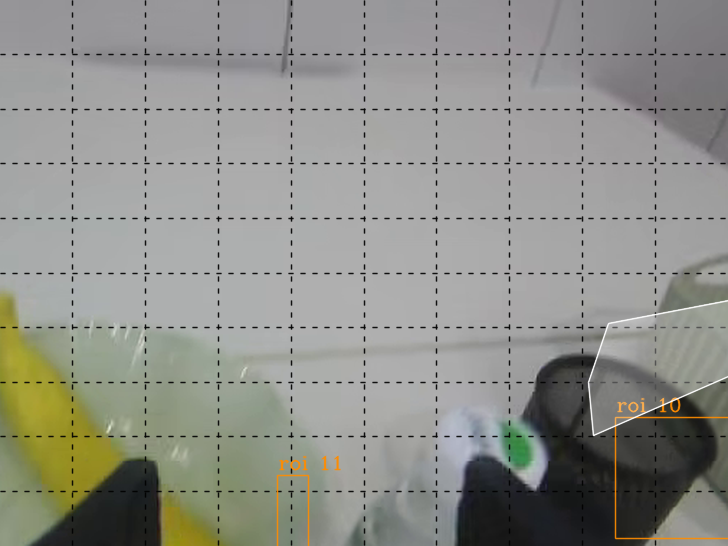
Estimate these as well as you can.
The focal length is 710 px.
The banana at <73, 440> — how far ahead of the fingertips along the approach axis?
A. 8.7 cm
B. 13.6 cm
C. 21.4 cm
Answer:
C.
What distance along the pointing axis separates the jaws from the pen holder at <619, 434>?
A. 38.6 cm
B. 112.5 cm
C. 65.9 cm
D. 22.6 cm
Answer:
D.
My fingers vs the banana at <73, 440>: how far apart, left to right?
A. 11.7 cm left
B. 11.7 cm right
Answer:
A.
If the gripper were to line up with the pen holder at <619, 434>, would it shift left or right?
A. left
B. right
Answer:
B.
